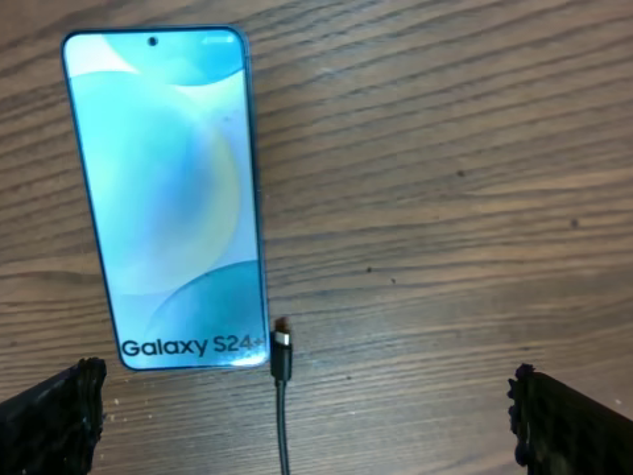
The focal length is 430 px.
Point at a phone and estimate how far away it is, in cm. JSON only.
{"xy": [158, 79], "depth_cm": 17.4}
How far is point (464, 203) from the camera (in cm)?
20.8
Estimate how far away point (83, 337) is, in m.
0.216
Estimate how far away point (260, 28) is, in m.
0.178
